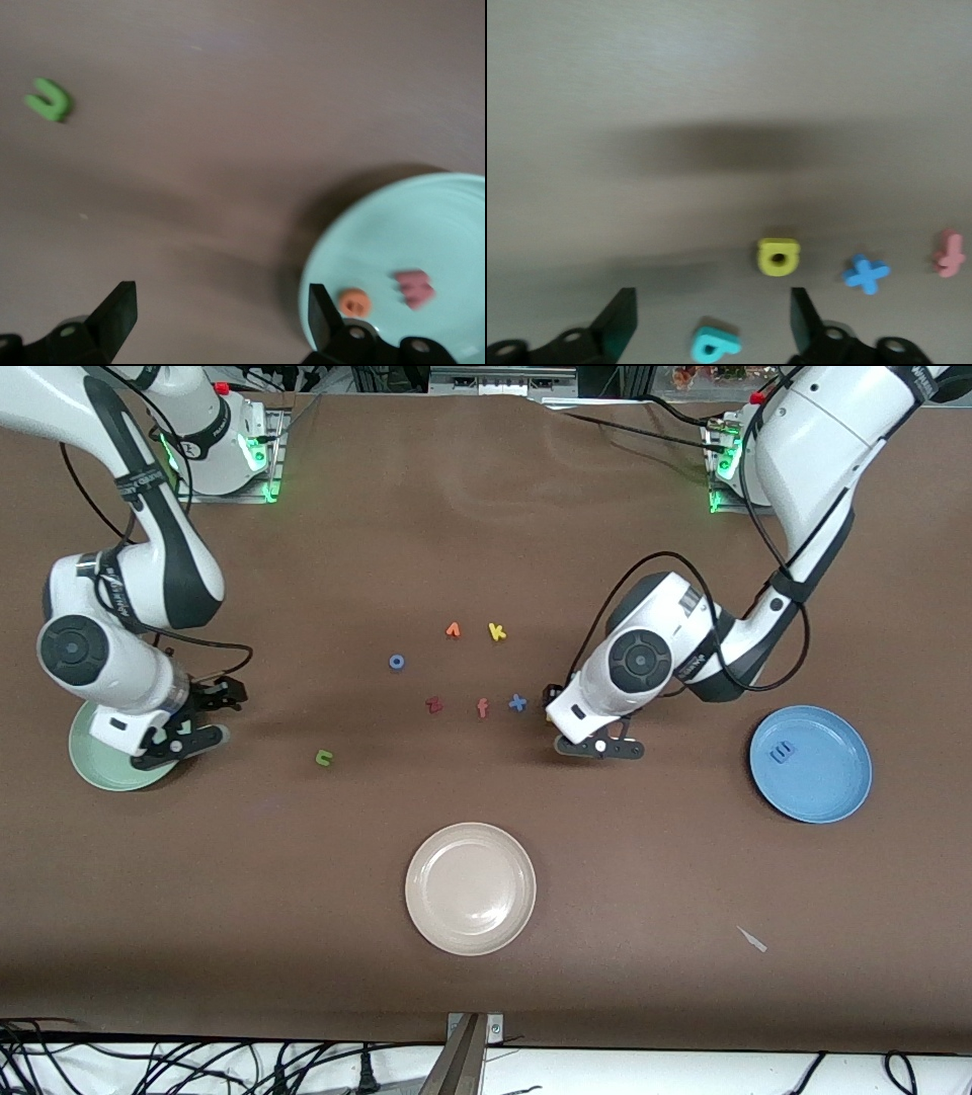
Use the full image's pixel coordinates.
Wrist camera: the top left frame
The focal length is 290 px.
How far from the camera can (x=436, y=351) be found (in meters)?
0.093

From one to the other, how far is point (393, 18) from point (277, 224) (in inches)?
6.62

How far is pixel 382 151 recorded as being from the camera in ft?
0.723

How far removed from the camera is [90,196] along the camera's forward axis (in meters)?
0.234

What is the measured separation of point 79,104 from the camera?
0.215 m

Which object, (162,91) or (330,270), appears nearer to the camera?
(162,91)

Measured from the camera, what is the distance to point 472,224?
0.226 meters

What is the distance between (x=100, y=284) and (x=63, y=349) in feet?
0.582

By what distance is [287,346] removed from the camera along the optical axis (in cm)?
27.2

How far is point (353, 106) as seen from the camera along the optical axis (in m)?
0.212

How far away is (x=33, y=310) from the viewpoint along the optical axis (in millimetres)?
267

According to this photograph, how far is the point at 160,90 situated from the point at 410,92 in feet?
0.590

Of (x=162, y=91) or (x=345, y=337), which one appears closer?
(x=345, y=337)

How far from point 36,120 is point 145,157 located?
8.6 centimetres

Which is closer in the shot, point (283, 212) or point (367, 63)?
point (367, 63)

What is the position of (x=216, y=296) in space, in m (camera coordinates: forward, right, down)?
(0.259, -0.025, 0.101)

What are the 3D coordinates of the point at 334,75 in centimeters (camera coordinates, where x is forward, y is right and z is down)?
(20.6, 6.4, -7.6)
